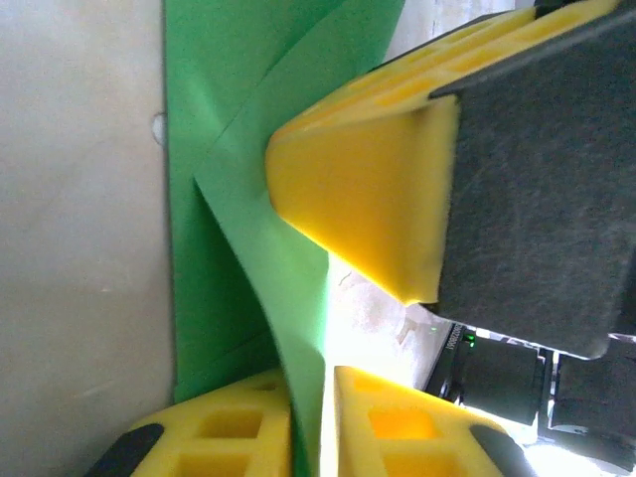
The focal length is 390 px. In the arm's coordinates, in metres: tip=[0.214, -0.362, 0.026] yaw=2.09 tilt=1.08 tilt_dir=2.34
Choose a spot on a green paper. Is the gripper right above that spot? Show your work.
Green paper: pixel (283, 263)
Going straight down, the gripper lands at: (314, 384)
Error right in the image: about -0.001 m
Error up in the image: about 0.030 m
Image right, in the arm's axes = (cos(yaw), sin(yaw)) = (cos(2.09), sin(2.09)) = (-0.496, 0.868)
Image up, in the arm's axes = (-sin(yaw), cos(yaw)) = (-0.868, -0.496)
Move = error right * image right + error up * image up = -0.001 * (-0.496, 0.868) + 0.030 * (-0.868, -0.496) = (-0.026, -0.016) m
New position = tip + move = (0.214, -0.362) + (-0.026, -0.016) = (0.188, -0.378) m
Distance to move = sqrt((-0.026)^2 + (-0.016)^2) = 0.031 m
Lined up (within 0.02 m)? 0.031 >= 0.02, so no
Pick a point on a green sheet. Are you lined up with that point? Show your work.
Green sheet: pixel (250, 64)
Going straight down, the gripper lands at: (314, 384)
Error right in the image: about -0.004 m
Error up in the image: about 0.073 m
Image right, in the arm's axes = (cos(yaw), sin(yaw)) = (cos(2.09), sin(2.09)) = (-0.496, 0.868)
Image up, in the arm's axes = (-sin(yaw), cos(yaw)) = (-0.868, -0.496)
Move = error right * image right + error up * image up = -0.004 * (-0.496, 0.868) + 0.073 * (-0.868, -0.496) = (-0.061, -0.040) m
New position = tip + move = (0.214, -0.362) + (-0.061, -0.040) = (0.153, -0.402) m
Distance to move = sqrt((-0.061)^2 + (-0.040)^2) = 0.073 m
Lined up (within 0.02 m)? 0.073 >= 0.02, so no
